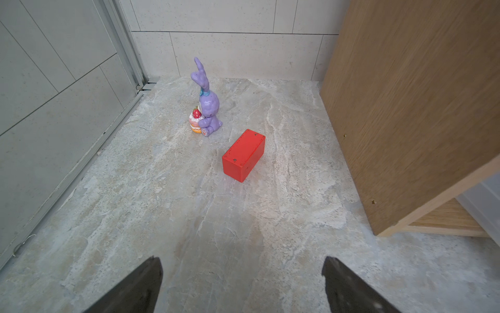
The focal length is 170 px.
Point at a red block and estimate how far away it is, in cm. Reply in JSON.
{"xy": [242, 157], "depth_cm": 19.7}
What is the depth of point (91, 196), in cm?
20.2
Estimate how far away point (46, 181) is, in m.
0.244
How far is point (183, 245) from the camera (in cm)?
16.7
